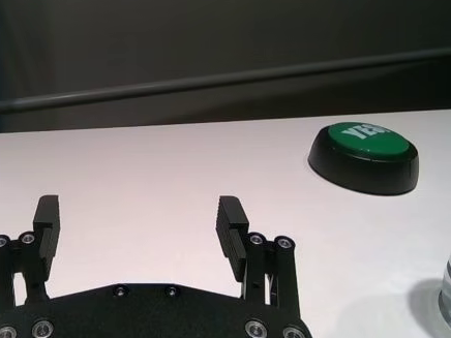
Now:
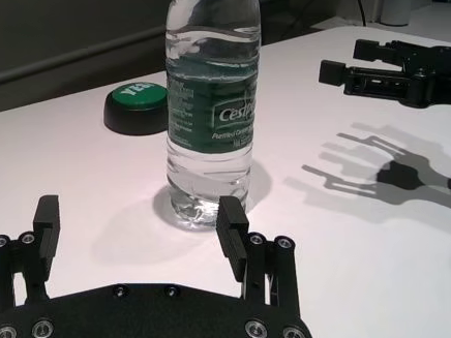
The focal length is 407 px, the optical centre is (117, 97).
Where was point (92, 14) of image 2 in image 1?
[271, 36]
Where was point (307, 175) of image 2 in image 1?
out of view
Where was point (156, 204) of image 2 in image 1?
[409, 304]
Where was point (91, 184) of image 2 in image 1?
[301, 244]
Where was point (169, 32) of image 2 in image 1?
out of view
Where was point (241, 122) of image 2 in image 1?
out of view
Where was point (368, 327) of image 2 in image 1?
out of view
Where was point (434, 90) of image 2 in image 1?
out of view
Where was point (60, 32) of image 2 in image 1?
[232, 50]
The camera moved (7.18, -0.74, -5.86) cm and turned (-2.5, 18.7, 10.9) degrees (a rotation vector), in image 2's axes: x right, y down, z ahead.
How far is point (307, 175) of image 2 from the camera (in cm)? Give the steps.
Same point in image 1: out of view, so can't triangulate
Depth ≈ 36.5 cm
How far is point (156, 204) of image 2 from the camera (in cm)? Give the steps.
Same point in image 1: (409, 304)
Lens distortion: small
With the camera's turn undone = (409, 304) rotated by (2.5, -18.7, -10.9) degrees = (263, 214)
Parallax in x = 263 - 156 = 107 px
Pixels from centre = 263 - 117 = 146 px
Depth = (focal length × move right - pixels from centre × move ahead) / parallax = (407 × 7.18 - 146 × (-5.86)) / 107 = (2922.26 - (-855.56)) / 107 = 3777.82 / 107 = 35.3 cm
